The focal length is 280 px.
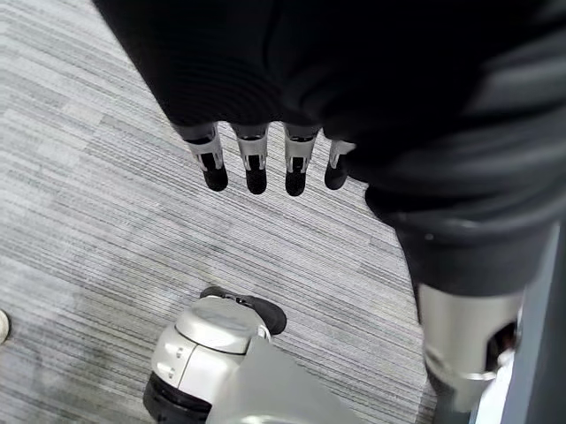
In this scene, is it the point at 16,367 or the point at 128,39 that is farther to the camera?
the point at 16,367

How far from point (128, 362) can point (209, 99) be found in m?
0.608

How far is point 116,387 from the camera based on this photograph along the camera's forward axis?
52.1 centimetres

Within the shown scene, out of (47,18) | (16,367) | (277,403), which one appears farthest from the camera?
(47,18)

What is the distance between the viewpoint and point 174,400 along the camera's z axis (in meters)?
0.228

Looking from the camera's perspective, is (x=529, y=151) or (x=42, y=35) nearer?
(x=529, y=151)

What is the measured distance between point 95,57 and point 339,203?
2.094ft

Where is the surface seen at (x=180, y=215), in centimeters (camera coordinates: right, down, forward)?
(-22.9, -2.5, 59.3)

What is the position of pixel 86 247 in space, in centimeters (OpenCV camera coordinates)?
(-39.5, 4.0, 54.5)

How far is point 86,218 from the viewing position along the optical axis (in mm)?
554

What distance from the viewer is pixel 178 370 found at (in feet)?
0.739

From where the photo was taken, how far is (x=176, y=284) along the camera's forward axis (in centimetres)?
57.0

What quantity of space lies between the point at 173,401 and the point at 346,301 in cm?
47.2

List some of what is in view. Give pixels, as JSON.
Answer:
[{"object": "floor", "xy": [80, 176]}]

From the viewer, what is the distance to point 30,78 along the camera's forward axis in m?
0.576

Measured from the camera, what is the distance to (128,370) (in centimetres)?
52.9

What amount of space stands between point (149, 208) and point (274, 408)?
1.726 ft

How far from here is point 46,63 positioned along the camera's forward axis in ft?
1.929
